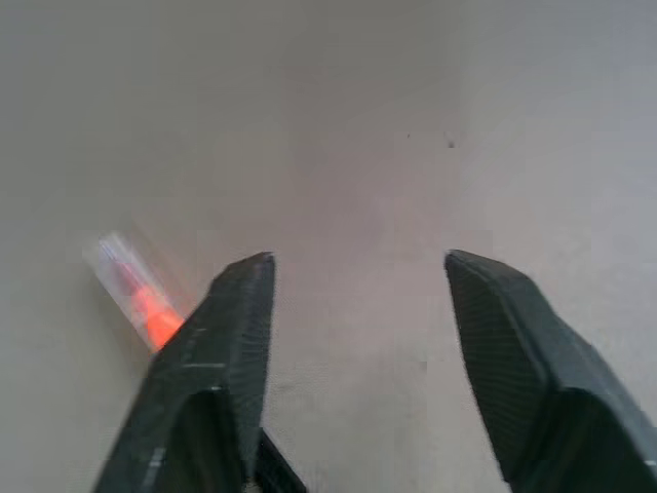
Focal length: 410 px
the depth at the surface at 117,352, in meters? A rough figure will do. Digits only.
0.11

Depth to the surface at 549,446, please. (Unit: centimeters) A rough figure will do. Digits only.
6

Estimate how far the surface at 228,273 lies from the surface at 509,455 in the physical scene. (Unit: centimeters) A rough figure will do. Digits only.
6

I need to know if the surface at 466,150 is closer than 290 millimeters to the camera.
yes

